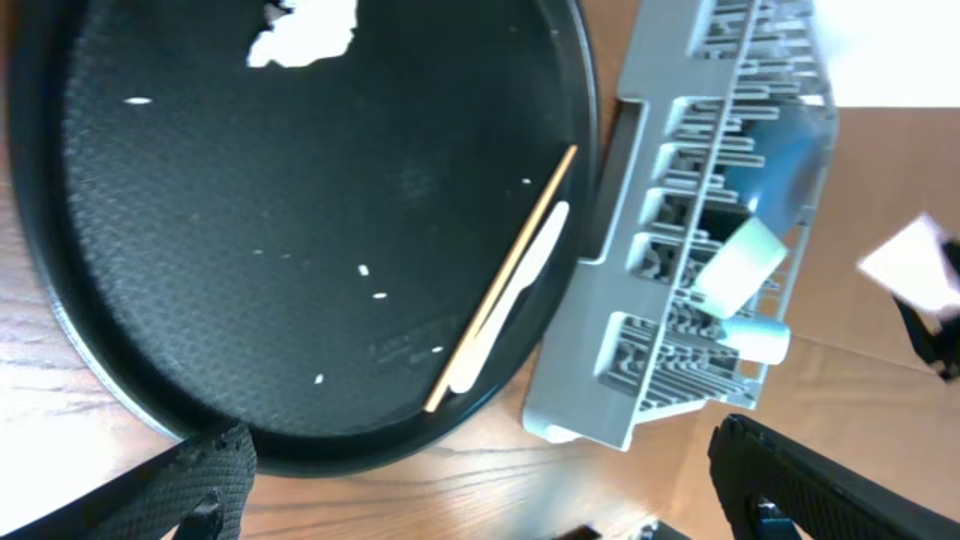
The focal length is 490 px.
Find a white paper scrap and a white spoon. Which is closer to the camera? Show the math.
White paper scrap: pixel (305, 30), depth ≈ 21.7 cm
White spoon: pixel (516, 293), depth ≈ 39.2 cm
Comparison: 21.7 < 39.2
Answer: white paper scrap
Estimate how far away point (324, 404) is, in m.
0.29
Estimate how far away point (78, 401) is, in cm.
20.2
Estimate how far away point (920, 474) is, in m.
0.71
